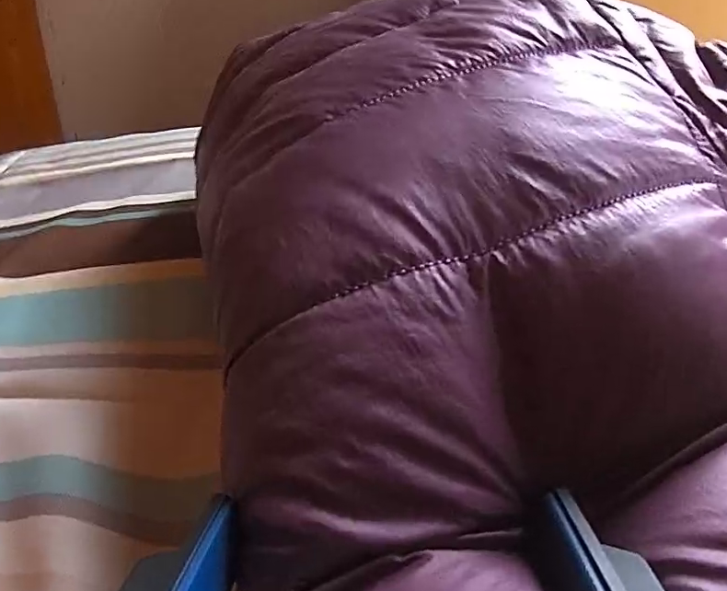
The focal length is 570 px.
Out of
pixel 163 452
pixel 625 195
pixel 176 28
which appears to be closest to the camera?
pixel 625 195

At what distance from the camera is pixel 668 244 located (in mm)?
112

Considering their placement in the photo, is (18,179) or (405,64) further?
(18,179)

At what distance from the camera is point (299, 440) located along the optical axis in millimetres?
106

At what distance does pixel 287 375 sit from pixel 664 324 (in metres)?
0.079

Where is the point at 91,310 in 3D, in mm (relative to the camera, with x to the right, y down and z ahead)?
(-139, 5, 267)

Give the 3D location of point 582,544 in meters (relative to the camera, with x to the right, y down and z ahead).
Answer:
(0.039, 0.043, 0.087)

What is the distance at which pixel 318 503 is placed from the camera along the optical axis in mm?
100

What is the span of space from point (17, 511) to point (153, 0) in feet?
4.546

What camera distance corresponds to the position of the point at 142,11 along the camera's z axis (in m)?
1.232

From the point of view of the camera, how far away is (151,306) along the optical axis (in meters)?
0.262

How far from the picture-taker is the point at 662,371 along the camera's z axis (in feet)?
0.347

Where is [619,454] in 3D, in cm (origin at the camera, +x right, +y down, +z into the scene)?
(5.4, 3.2, 10.7)

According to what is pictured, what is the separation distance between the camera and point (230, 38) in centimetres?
127.7

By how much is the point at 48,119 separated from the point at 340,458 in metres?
1.548

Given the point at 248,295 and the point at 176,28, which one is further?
the point at 176,28

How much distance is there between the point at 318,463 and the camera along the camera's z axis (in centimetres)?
10.3

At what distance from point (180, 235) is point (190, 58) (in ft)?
3.945

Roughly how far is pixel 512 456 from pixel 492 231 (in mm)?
47

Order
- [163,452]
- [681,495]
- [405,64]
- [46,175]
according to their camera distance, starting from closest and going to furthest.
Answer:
[681,495] < [405,64] < [163,452] < [46,175]

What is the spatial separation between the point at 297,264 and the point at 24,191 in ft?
1.306

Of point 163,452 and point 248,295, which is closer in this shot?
point 248,295

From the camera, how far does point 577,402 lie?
0.356 ft
